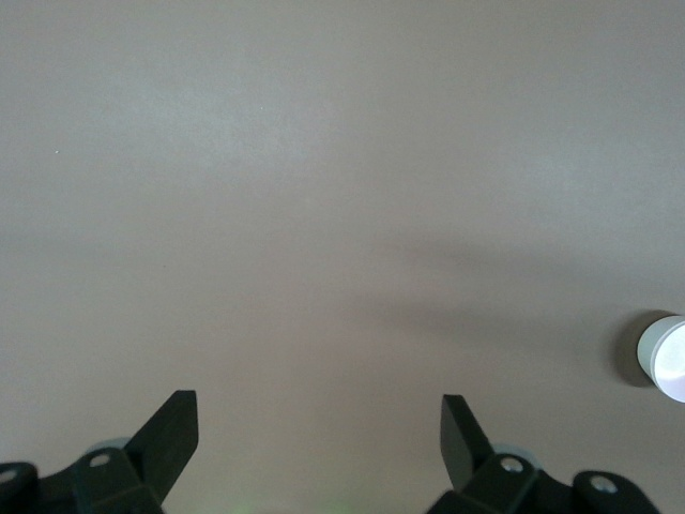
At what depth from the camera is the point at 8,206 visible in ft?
1.883

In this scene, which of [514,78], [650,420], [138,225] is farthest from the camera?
[650,420]

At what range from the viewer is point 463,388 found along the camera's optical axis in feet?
2.015

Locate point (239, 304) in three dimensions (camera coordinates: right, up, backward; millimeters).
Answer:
(-153, -62, -596)

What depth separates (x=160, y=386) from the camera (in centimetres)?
62.2

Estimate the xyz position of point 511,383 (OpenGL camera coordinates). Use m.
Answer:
(0.245, -0.181, -0.611)

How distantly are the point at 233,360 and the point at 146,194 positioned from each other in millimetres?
266

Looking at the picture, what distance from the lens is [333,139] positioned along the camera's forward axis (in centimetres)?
55.1

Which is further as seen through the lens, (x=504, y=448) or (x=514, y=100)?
(x=504, y=448)

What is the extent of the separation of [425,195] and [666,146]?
32.3 cm

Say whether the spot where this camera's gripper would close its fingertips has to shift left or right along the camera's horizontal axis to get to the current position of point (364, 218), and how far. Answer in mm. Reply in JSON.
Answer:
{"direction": "right", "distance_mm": 36}

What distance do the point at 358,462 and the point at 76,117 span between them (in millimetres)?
637

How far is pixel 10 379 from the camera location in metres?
0.624

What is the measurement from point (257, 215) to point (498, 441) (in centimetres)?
49.3

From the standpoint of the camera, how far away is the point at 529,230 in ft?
1.868

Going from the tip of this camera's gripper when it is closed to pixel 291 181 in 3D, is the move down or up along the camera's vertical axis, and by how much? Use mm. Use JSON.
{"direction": "up", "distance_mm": 171}

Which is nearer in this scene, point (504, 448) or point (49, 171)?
point (49, 171)

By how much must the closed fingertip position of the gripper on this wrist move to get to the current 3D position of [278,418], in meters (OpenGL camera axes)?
(-0.092, -0.176, -0.465)

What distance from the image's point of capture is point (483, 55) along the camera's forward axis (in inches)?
20.76

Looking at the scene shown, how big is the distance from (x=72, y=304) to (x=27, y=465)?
1.880 ft

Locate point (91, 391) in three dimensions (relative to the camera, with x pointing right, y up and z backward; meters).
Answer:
(-0.387, -0.197, -0.626)

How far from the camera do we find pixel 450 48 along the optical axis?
527 millimetres

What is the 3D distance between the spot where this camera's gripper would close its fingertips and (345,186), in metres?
0.430

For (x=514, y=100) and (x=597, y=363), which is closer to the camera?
(x=514, y=100)

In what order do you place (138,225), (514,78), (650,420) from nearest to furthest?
(514,78), (138,225), (650,420)

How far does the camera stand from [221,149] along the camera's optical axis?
0.555m

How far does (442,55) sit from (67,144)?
0.512m
